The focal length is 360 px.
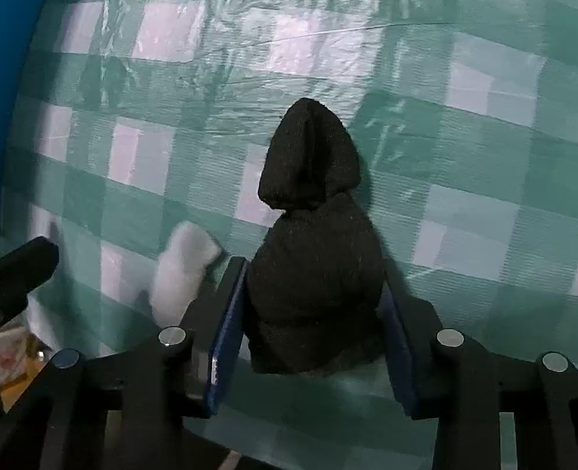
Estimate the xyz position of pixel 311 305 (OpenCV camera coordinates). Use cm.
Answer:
(0.6, 1.9, 9.5)

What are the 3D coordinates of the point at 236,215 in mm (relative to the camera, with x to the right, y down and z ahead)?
(-20, -7, 141)

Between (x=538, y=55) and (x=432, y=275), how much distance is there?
0.308 feet

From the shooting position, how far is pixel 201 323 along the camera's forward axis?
3.42 inches

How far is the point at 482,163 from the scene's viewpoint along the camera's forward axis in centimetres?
11.4

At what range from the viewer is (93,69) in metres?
0.150

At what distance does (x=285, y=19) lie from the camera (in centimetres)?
12.3

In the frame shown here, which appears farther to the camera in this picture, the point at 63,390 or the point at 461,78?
the point at 461,78

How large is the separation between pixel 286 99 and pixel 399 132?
43 mm

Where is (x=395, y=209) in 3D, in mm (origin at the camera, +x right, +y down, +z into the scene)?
(38, -8, 125)

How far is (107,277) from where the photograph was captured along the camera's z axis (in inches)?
6.47

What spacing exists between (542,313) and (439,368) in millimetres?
79

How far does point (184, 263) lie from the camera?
0.136 meters

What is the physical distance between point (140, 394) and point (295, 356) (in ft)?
0.165

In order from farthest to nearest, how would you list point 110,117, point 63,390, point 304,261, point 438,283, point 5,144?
1. point 5,144
2. point 110,117
3. point 438,283
4. point 304,261
5. point 63,390

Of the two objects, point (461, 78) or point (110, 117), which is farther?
point (110, 117)

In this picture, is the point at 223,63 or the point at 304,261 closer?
the point at 304,261

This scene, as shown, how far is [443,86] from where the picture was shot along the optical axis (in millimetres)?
113

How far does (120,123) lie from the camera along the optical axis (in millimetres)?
149

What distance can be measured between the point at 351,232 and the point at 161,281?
8.3 centimetres

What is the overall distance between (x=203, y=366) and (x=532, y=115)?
0.432 feet

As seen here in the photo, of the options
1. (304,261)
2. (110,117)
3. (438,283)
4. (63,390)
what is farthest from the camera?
(110,117)

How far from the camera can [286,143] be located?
9.9 cm
